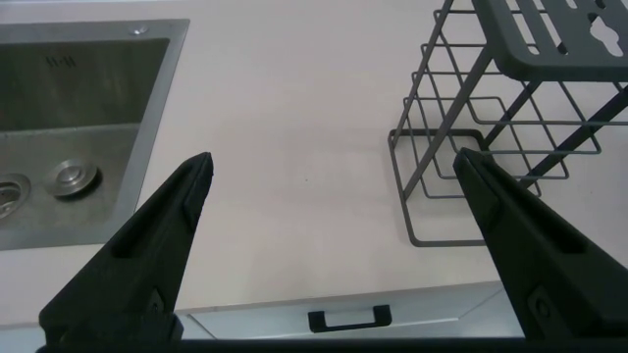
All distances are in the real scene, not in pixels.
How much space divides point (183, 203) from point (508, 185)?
10.6 cm

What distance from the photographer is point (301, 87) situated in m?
0.47

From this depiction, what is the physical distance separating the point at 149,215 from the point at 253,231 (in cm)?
24.5

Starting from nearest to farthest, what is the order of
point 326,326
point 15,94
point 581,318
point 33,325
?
point 581,318, point 33,325, point 326,326, point 15,94

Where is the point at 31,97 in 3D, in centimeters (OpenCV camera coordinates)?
(-52.5, -15.5, 59.0)

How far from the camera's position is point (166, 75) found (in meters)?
0.47

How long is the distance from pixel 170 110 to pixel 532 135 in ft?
1.60

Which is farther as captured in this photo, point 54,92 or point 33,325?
point 54,92

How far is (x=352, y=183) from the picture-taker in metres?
0.37

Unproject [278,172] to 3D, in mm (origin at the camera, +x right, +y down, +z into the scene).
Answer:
(-42, -10, 377)

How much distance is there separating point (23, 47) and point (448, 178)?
0.69 m

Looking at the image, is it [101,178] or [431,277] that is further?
[101,178]

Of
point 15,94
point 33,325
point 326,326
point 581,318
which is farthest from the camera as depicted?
point 15,94

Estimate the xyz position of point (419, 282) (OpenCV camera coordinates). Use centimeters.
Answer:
(10.2, 9.8, 30.8)

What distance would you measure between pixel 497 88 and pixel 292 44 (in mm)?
331

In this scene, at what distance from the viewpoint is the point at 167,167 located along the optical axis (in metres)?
0.38

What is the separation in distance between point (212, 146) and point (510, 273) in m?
0.36

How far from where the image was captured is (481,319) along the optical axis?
50.6cm

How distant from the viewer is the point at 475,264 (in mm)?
319

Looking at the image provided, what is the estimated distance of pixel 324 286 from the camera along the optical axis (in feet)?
1.00

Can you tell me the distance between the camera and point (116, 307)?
0.07 m

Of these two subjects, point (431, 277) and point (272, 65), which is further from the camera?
point (272, 65)

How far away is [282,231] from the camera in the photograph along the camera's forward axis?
1.099ft
